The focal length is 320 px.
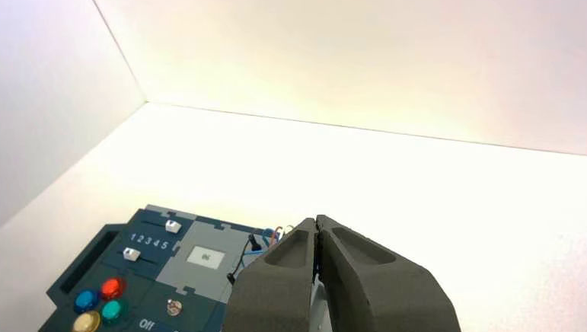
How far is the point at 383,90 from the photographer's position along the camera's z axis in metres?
0.626

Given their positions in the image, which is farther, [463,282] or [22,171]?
[22,171]

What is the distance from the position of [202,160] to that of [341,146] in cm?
30.4

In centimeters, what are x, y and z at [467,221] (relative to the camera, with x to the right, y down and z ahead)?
(27.1, 8.7, 49.7)

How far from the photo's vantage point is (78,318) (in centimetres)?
38.9

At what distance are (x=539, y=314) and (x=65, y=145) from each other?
3.126ft

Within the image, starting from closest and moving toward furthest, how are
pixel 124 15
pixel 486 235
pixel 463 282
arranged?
pixel 463 282 < pixel 486 235 < pixel 124 15

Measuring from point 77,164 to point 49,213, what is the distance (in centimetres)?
15.4

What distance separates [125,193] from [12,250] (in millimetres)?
223

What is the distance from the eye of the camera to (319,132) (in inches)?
28.37

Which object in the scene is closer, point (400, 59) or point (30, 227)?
point (400, 59)

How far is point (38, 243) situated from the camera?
0.617 metres

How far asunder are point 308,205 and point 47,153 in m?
0.616

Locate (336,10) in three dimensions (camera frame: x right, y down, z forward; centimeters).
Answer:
(7.4, -26.8, 56.0)

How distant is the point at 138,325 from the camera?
37.8 centimetres

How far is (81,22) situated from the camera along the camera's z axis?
0.752m

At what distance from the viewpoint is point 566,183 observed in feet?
1.701

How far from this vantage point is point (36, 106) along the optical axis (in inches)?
27.44

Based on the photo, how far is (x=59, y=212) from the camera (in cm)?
67.0

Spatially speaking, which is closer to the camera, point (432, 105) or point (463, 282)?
point (463, 282)

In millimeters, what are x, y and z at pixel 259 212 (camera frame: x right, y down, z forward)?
(-61, 85, 582)

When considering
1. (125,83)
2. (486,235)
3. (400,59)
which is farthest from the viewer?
(125,83)

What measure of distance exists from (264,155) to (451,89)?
38.0cm
